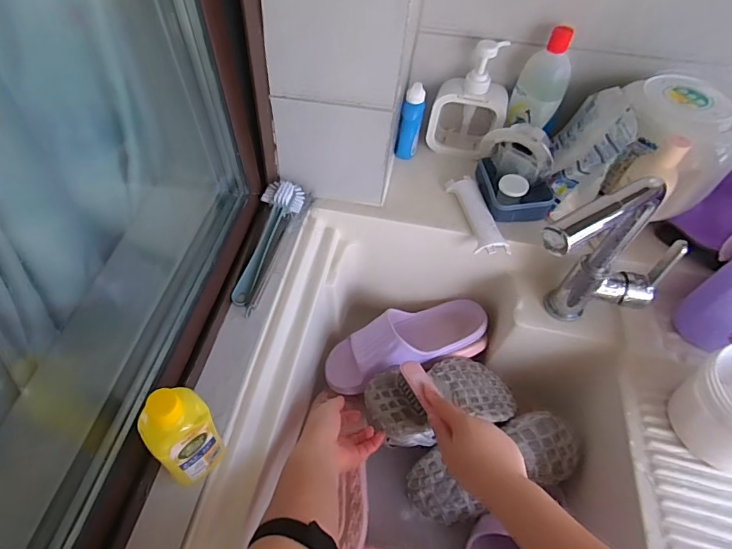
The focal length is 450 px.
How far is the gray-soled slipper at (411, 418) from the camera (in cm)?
64.3
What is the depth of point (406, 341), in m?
0.66
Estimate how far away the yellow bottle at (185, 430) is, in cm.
42.1
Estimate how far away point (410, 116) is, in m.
0.70
